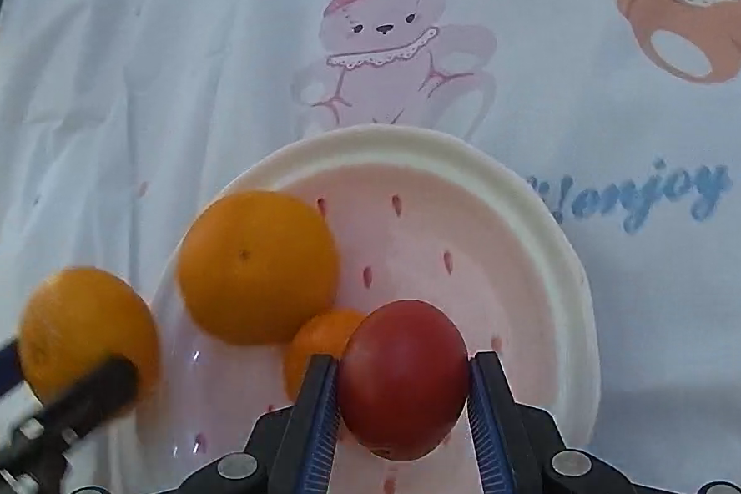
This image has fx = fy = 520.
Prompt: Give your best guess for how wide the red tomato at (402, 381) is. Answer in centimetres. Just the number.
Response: 2.8

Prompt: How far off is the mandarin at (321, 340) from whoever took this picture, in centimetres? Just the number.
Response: 17.6

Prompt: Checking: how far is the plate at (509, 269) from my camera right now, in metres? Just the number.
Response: 0.177

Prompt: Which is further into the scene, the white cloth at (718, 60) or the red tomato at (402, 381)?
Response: white cloth

